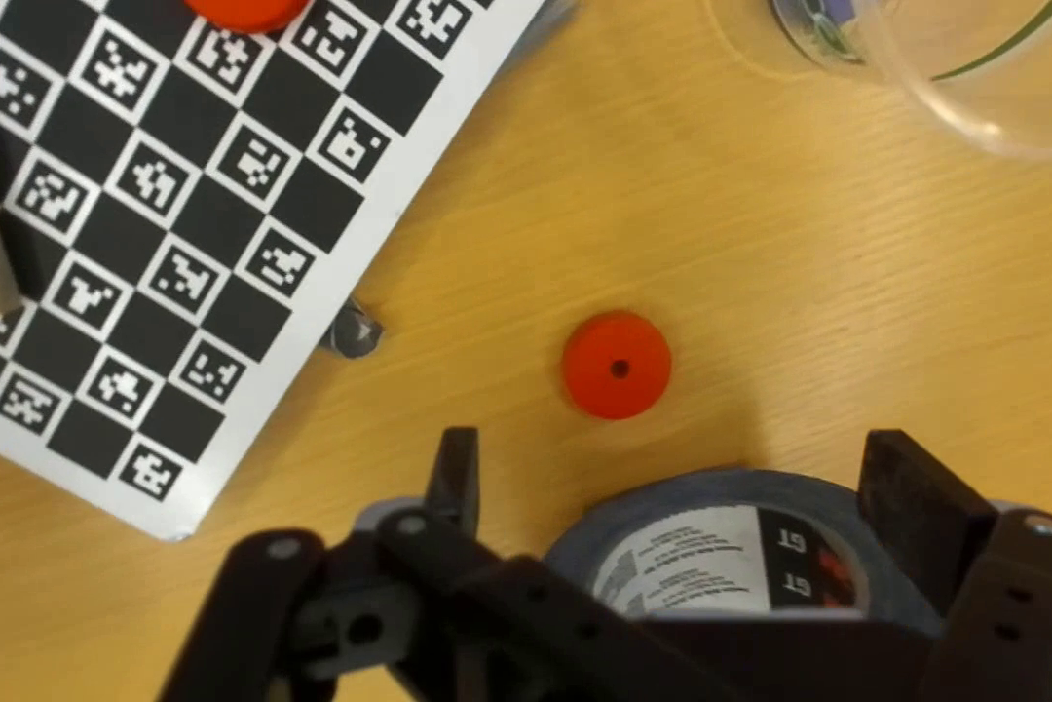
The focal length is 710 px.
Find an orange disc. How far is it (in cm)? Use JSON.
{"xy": [615, 362], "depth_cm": 24.4}
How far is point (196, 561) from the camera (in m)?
0.26
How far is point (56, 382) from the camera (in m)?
0.21
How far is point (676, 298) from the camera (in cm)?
24.5
